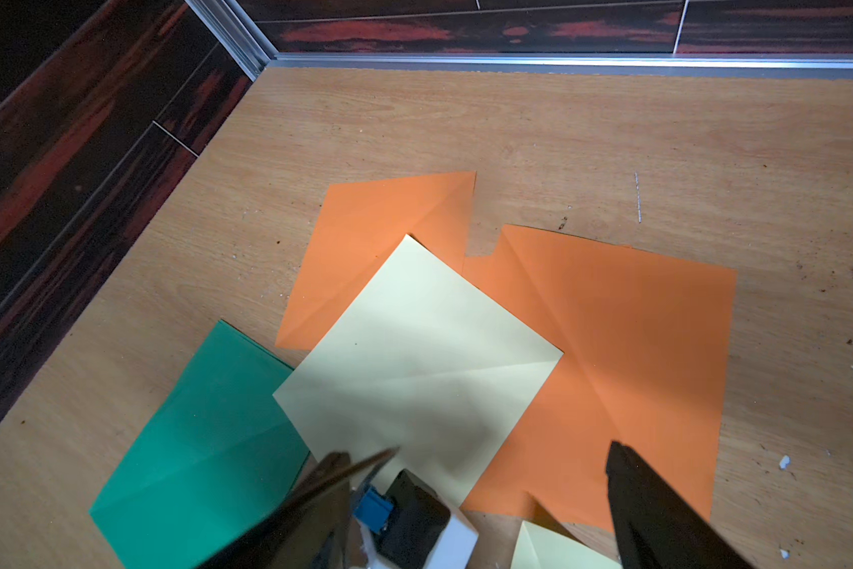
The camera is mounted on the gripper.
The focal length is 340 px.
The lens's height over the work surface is 27.4 centimeters.
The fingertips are 17.0 centimeters off the work surface.
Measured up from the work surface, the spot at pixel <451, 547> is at 8.0 centimeters.
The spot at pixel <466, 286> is 0.0 centimeters above the work surface.
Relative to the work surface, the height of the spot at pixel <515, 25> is 2.3 centimeters.
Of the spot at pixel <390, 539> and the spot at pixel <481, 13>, the spot at pixel <390, 539> is higher.
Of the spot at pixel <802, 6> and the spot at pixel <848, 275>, the spot at pixel <802, 6> is higher.
